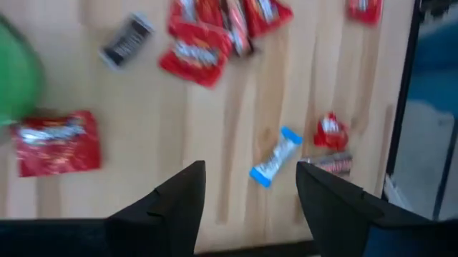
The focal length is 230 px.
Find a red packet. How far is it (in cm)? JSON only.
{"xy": [58, 145], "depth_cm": 25.8}
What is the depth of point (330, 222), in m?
0.076
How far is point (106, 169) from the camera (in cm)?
28.5
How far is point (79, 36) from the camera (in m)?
0.256
